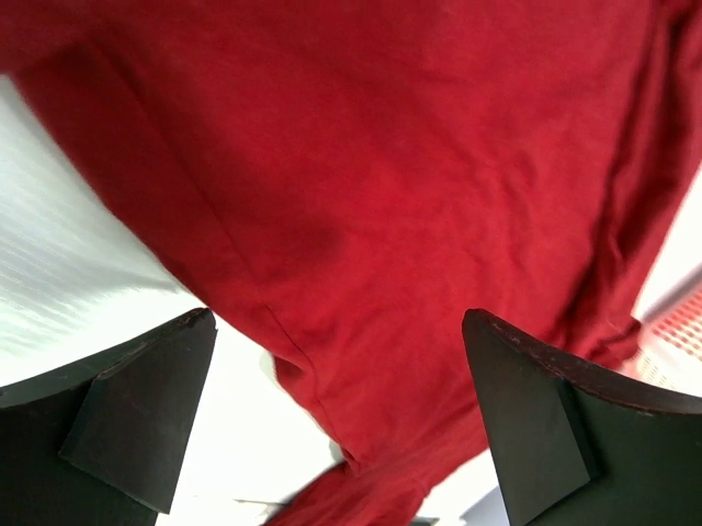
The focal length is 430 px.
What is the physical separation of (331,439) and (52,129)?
24.8cm

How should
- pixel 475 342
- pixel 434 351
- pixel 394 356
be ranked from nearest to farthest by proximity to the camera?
pixel 475 342, pixel 394 356, pixel 434 351

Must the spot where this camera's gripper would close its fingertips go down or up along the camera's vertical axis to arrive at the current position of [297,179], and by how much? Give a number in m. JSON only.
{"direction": "up", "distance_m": 0.046}

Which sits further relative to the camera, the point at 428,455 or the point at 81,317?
the point at 428,455

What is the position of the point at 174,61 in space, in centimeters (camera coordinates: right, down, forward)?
(-4.4, -5.0, 10.3)

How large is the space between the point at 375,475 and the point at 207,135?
0.33 m

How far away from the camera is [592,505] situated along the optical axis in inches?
2.83

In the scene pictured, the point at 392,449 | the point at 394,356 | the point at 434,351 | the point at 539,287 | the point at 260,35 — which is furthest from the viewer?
the point at 392,449

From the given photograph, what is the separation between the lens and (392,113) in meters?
0.15

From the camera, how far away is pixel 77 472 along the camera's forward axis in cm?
7.5

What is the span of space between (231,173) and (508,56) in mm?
111

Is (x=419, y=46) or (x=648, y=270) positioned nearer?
(x=419, y=46)

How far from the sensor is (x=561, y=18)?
161mm

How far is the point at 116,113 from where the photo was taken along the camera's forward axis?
102 mm

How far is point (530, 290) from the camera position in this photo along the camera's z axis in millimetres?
301

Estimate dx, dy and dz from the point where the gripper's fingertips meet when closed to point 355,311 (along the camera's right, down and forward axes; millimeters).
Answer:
(7, 4, 56)

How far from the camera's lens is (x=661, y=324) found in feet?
1.79

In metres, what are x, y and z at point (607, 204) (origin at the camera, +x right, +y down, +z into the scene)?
(0.164, -0.042, 0.276)

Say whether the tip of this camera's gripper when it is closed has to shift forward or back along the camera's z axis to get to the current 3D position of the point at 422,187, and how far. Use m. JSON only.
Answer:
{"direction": "forward", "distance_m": 0.028}

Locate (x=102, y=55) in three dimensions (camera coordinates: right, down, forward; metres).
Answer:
(-0.056, -0.048, 0.094)

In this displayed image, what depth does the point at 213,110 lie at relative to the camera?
115 mm

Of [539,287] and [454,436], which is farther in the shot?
[454,436]

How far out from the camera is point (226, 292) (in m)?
0.15

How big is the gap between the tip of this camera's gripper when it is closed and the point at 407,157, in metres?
0.07

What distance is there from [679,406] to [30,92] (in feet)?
0.43

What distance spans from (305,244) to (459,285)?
116 mm

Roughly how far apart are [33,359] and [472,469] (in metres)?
0.55
